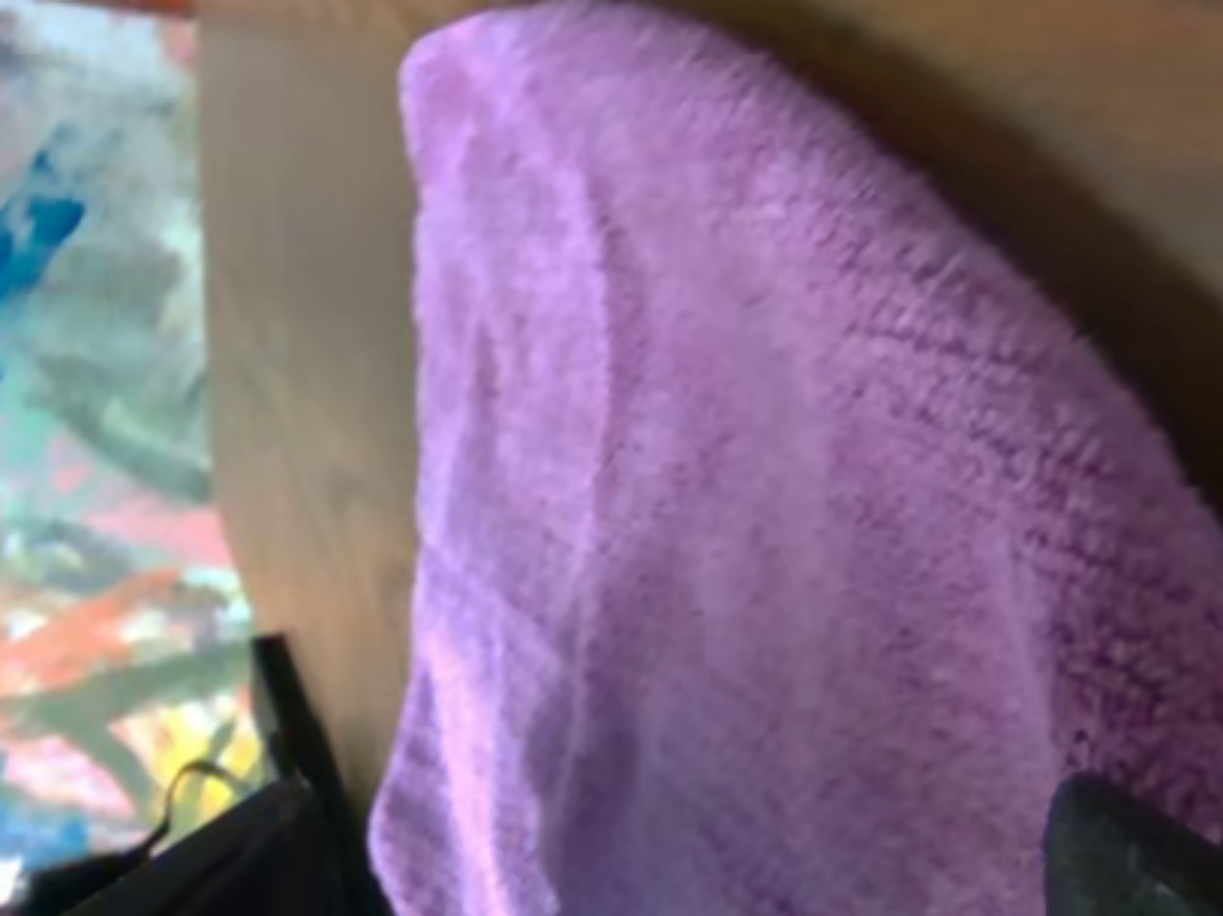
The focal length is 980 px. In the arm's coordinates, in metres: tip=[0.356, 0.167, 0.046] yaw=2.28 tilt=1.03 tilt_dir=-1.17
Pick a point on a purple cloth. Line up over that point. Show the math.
Purple cloth: pixel (833, 578)
Going straight down, the gripper lands at: (1028, 735)
Gap right in the picture ~ -0.040 m
Gap up in the picture ~ 0.012 m
Picture right, in the arm's axes = (cos(yaw), sin(yaw)) = (cos(2.28), sin(2.28)) = (-0.651, 0.759)
Picture up, in the arm's axes = (-sin(yaw), cos(yaw)) = (-0.759, -0.651)
Move = gap right * picture right + gap up * picture up = -0.040 * (-0.651, 0.759) + 0.012 * (-0.759, -0.651) = (0.017, -0.038) m
New position = tip + move = (0.356, 0.167) + (0.017, -0.038) = (0.373, 0.129) m
Length of the move = sqrt(0.017**2 + (-0.038)**2) = 0.042 m
Lined up already (within 0.02 m)? 0.042 >= 0.02, so no
